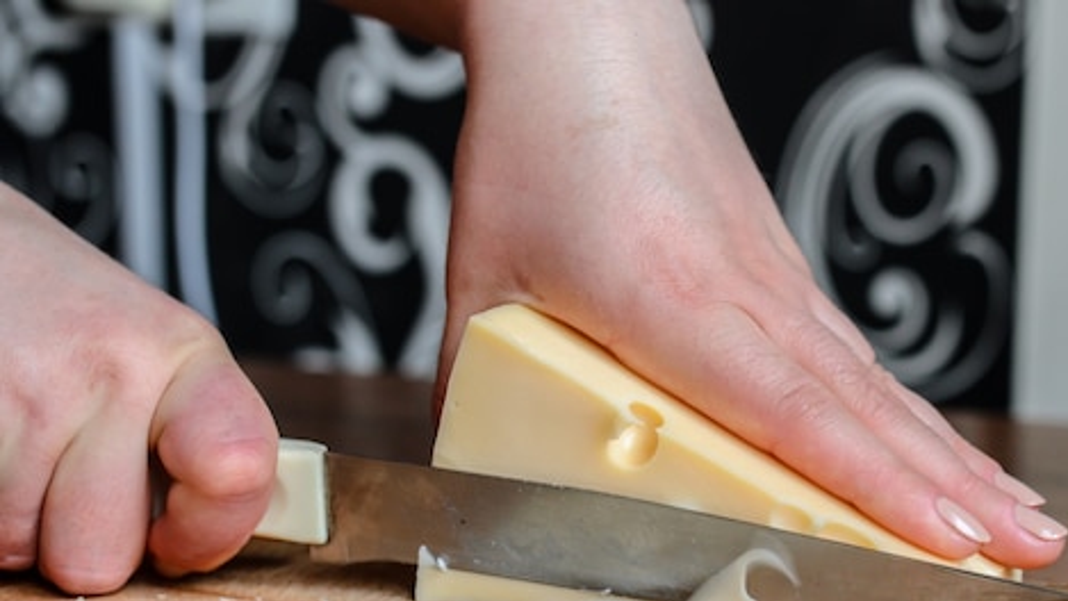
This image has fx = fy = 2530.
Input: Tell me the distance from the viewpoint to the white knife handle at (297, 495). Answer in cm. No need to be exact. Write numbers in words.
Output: sixty-three centimetres
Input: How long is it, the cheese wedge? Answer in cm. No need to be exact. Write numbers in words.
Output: fifteen centimetres
